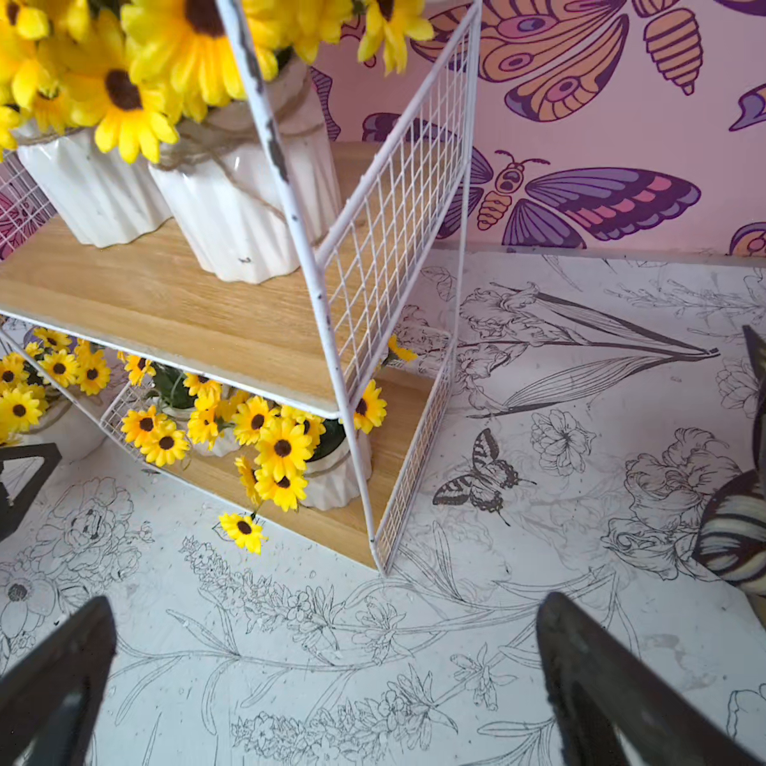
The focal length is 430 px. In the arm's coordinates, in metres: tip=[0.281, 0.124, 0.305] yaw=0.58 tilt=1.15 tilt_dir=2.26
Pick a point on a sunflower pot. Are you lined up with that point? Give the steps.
Sunflower pot: pixel (214, 173)
Where the gripper would land if it went straight down: (416, 709)
Offset right in the image ≈ -0.047 m
Offset up in the image ≈ 0.160 m
Image right, in the arm's axes = (cos(yaw), sin(yaw)) = (cos(0.58), sin(0.58)) = (0.836, 0.548)
Image up, in the arm's axes = (-sin(yaw), cos(yaw)) = (-0.548, 0.836)
Move = offset right * image right + offset up * image up = -0.047 * (0.836, 0.548) + 0.160 * (-0.548, 0.836) = (-0.127, 0.108) m
New position = tip + move = (0.281, 0.124) + (-0.127, 0.108) = (0.154, 0.232) m
Distance to move = sqrt((-0.127)^2 + 0.108^2) = 0.167 m
Lined up (within 0.02 m)? 0.167 >= 0.02, so no
